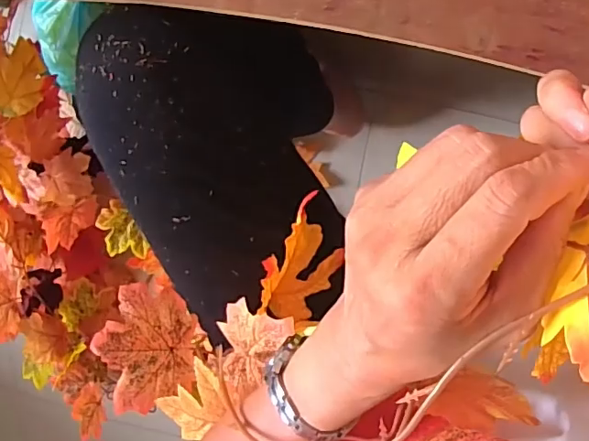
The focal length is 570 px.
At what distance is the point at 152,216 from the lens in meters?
0.362

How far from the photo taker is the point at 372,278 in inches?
6.86

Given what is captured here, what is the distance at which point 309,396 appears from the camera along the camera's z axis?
25.1 centimetres

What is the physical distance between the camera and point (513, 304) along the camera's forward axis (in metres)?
0.183

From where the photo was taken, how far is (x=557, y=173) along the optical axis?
0.156m
